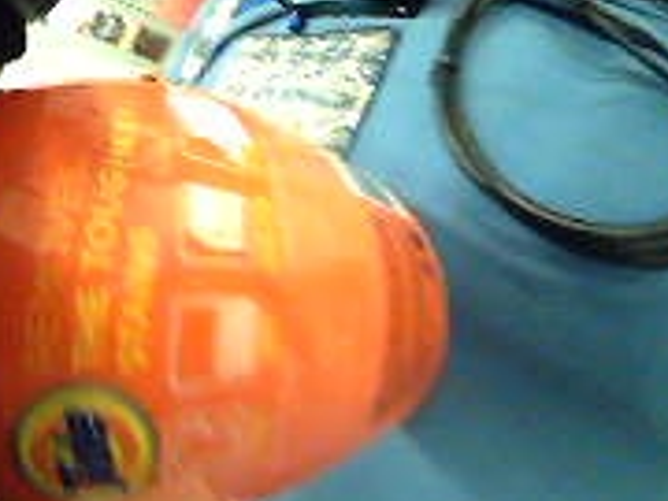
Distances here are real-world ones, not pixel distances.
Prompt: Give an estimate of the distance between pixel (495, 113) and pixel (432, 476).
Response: 16.1 cm

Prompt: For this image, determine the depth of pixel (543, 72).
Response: 9.1 cm

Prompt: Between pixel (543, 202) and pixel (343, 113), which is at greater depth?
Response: pixel (343, 113)

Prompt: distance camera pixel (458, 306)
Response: 10.9 cm

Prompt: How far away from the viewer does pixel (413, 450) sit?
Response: 10.7 cm

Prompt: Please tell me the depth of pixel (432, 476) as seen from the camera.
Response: 9.9 cm

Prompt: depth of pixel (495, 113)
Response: 10.5 cm

